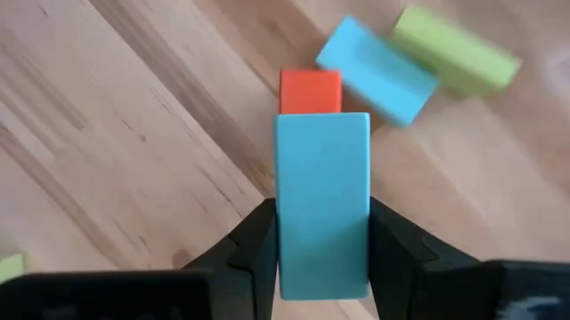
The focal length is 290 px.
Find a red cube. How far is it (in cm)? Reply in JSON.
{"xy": [310, 92], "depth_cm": 9.5}
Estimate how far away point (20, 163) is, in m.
0.174
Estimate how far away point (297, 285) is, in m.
0.092
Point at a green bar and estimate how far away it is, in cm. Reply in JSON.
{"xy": [456, 51], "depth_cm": 13.9}
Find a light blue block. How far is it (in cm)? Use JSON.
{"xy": [322, 196], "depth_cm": 9.1}
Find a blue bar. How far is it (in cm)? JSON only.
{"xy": [377, 82], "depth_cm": 15.6}
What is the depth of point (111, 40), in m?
0.170
